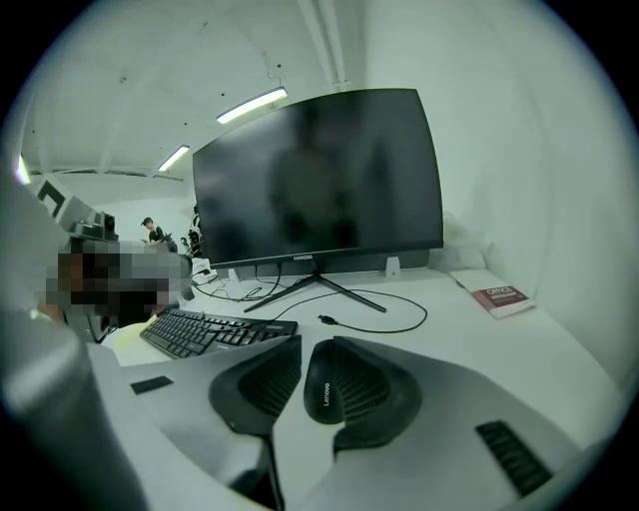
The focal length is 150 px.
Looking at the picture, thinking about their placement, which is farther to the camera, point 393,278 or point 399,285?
point 393,278

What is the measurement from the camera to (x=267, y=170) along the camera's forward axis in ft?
0.958

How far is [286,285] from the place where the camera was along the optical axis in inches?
17.87

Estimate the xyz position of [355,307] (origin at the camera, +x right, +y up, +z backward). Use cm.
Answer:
(7.5, -10.4, -30.4)

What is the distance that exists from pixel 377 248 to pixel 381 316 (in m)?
0.137

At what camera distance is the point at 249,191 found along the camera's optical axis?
31.1cm

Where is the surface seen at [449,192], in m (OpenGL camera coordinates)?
(0.538, 0.275, -0.483)

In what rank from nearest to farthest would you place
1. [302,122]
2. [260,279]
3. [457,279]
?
[302,122] < [457,279] < [260,279]

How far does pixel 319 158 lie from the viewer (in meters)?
0.270

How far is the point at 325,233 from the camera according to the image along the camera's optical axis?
1.018 feet

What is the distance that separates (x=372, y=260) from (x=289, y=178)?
0.310 meters

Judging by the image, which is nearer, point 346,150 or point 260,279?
point 346,150

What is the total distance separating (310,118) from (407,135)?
20.1 centimetres

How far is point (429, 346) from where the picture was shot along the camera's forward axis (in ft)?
0.575

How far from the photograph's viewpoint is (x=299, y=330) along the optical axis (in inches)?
10.39

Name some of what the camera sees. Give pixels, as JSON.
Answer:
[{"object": "mouse", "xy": [322, 384]}, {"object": "table", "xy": [559, 349]}]

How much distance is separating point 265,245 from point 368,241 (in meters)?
0.233

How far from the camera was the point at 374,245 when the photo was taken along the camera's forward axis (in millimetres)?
298
